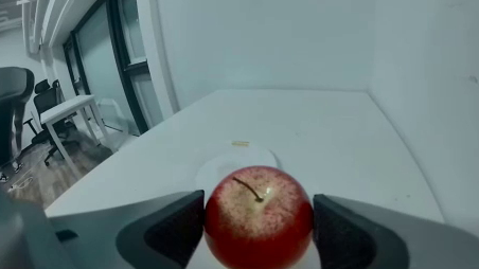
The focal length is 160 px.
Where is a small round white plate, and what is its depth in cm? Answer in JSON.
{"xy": [237, 155], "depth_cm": 27.7}
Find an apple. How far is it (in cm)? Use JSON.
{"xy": [259, 222], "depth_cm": 6.6}
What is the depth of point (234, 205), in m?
0.074
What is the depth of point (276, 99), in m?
0.504
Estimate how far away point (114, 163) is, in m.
0.273
